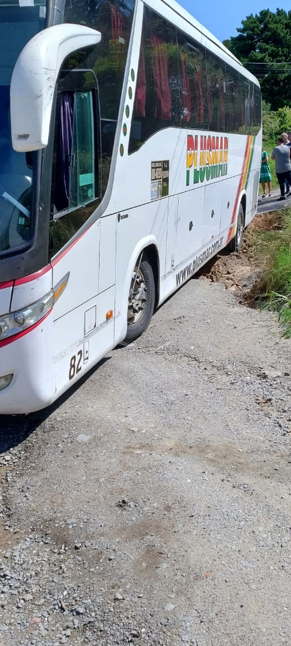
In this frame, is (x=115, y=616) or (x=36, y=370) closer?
(x=115, y=616)

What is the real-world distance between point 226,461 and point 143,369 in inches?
67.6

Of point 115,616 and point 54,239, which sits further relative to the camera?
point 54,239

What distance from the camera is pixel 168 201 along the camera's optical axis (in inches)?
268

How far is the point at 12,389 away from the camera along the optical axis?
4.09 metres

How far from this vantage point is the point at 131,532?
3630 mm

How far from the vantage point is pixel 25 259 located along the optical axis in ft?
12.7

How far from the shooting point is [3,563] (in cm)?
346

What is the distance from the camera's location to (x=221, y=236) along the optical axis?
10.3 m

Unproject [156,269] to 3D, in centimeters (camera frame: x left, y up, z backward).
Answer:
(-11, 55, -666)

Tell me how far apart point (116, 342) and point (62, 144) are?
1.85 m

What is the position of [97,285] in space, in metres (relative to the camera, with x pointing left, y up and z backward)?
(0.36, 0.28, -4.88)

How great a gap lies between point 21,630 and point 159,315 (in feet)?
16.1

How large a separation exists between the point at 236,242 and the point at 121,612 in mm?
9832

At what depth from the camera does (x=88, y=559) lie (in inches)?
136

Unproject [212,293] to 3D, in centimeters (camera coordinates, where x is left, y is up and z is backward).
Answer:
(-90, 40, -876)

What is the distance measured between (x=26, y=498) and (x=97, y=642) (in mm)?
1229

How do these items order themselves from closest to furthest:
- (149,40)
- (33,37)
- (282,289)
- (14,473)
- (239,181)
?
(33,37) < (14,473) < (149,40) < (282,289) < (239,181)

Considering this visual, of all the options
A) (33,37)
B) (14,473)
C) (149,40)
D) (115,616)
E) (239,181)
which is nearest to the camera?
(115,616)

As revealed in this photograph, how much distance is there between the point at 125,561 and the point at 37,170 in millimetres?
2259

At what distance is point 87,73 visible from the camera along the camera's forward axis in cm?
450

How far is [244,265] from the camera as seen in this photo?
11.4m

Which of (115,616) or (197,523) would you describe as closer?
(115,616)
